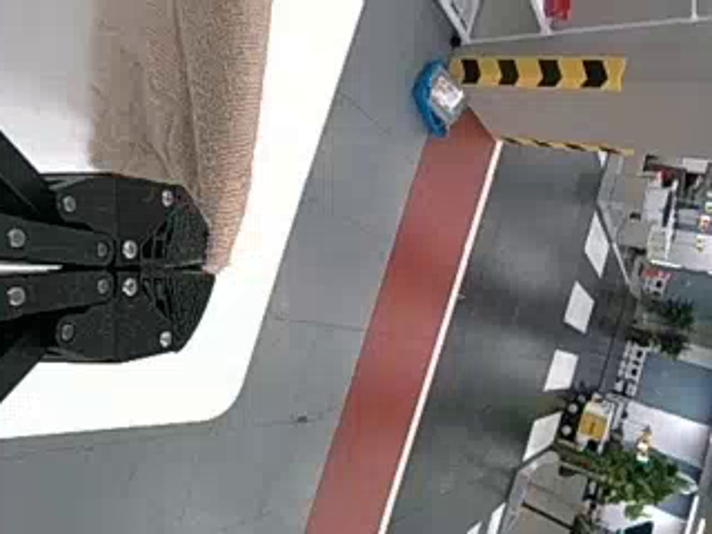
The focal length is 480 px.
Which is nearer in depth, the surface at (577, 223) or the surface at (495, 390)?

surface at (495, 390)

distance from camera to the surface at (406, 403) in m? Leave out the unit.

2.84

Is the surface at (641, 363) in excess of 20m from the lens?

no

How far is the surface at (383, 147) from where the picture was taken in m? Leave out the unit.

2.06

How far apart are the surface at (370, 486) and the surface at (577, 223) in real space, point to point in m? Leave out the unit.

4.10

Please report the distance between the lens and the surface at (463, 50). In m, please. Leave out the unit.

2.29

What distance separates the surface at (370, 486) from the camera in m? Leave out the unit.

2.70

